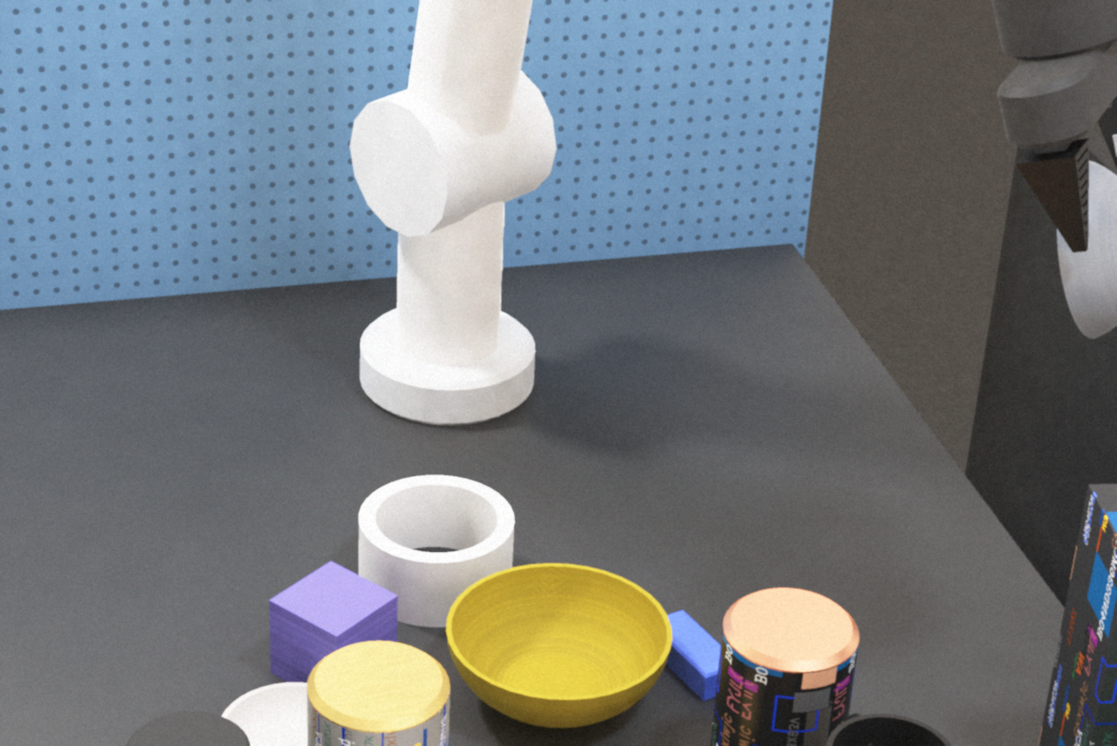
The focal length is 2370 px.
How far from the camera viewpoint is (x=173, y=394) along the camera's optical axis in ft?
5.47

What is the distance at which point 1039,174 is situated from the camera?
3.863 ft

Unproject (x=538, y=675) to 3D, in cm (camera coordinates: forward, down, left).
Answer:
(140.4, 17.9, 1.2)

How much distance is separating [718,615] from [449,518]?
0.598 ft

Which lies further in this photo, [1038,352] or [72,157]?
[1038,352]

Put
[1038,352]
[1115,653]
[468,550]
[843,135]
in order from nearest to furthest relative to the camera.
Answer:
[1115,653], [468,550], [1038,352], [843,135]

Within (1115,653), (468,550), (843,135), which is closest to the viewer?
(1115,653)

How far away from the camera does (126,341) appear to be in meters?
1.73

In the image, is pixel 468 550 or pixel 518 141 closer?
pixel 468 550

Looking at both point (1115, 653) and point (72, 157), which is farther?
point (72, 157)

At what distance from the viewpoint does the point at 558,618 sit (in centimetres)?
143.4

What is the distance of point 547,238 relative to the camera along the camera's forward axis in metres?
1.85

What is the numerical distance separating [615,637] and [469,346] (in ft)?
0.99

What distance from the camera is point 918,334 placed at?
3.59 meters

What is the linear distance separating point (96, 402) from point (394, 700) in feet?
1.72

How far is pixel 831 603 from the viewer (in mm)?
1301

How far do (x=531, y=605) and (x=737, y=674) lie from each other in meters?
0.20

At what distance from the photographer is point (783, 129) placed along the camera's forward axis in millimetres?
1857

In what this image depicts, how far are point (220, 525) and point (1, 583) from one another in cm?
14.6

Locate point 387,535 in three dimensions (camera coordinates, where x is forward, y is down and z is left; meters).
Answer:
(1.496, 0.103, 0.108)

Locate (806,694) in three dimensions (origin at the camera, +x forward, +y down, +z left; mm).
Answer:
(1261, 171, -132)

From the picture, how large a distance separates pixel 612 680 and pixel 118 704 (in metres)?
0.29

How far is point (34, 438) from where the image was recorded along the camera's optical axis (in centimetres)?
161.0
